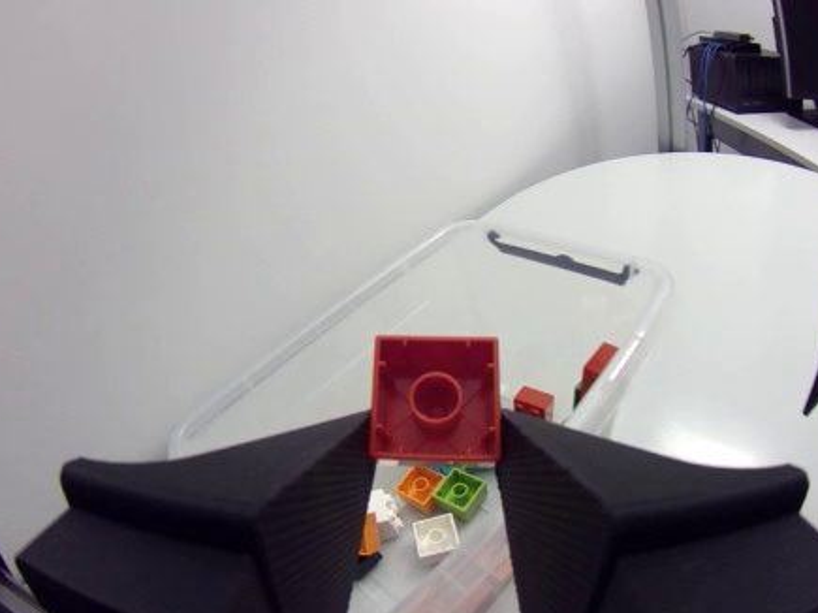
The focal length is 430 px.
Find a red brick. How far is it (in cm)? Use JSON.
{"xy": [435, 397], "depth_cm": 10.3}
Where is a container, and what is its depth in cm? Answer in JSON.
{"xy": [574, 266], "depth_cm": 28.9}
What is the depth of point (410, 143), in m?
0.61
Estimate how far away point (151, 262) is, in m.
0.40
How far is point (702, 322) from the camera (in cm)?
41.5
